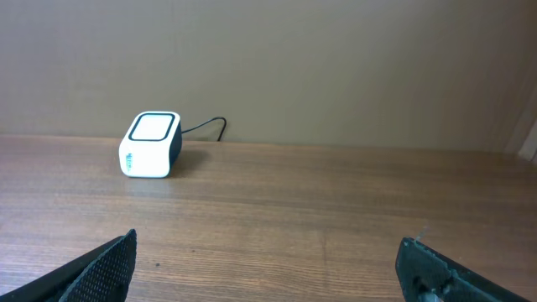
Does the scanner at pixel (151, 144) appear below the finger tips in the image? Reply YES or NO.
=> NO
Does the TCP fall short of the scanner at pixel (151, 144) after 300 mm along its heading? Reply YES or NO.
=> YES
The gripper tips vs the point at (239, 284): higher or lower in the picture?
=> higher
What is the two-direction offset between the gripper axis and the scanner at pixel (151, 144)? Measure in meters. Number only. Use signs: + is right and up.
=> [-0.202, -0.117]
